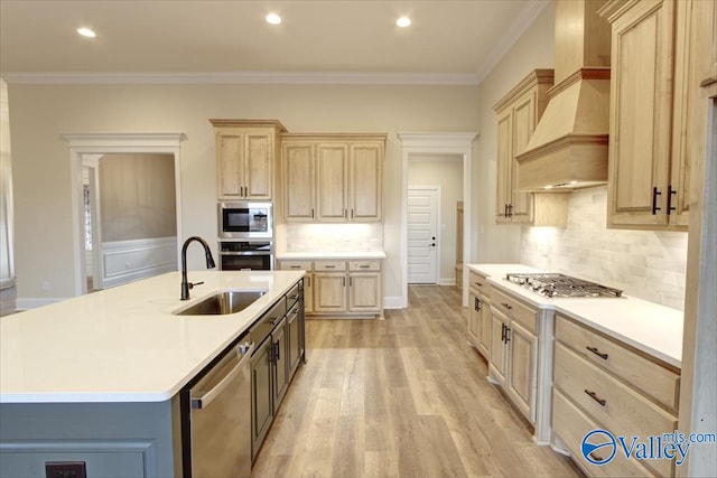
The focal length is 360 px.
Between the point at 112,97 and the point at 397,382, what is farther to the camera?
the point at 112,97

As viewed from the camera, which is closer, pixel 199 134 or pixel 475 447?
pixel 475 447

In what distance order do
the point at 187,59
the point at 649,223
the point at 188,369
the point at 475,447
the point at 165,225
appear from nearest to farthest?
the point at 188,369
the point at 649,223
the point at 475,447
the point at 187,59
the point at 165,225

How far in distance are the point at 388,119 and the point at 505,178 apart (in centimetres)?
244

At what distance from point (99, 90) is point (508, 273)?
614 centimetres

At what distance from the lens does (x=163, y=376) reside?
1123mm

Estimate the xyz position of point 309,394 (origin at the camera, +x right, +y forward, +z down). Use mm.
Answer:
(-390, 2871, 1245)

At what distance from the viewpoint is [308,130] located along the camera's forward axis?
536 centimetres

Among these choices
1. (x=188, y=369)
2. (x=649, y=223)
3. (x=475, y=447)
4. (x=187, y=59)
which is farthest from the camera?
(x=187, y=59)

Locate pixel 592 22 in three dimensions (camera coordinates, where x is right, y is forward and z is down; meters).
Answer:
(1.52, 2.34, -1.41)

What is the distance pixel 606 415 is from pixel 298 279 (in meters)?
2.20

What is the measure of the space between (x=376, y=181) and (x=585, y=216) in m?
2.83

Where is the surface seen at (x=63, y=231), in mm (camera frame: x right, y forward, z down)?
(-4498, 5473, -119)

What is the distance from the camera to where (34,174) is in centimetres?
541

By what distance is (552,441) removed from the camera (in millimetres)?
2201

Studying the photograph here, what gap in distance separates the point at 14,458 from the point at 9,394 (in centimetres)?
24

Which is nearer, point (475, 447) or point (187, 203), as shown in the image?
point (475, 447)

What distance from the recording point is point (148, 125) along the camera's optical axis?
5355 mm

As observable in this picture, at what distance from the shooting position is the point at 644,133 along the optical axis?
5.71 ft

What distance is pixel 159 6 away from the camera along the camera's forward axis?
3.61m

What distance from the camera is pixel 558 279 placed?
276 cm

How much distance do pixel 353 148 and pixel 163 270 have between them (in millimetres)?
6117

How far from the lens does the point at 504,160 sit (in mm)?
3514
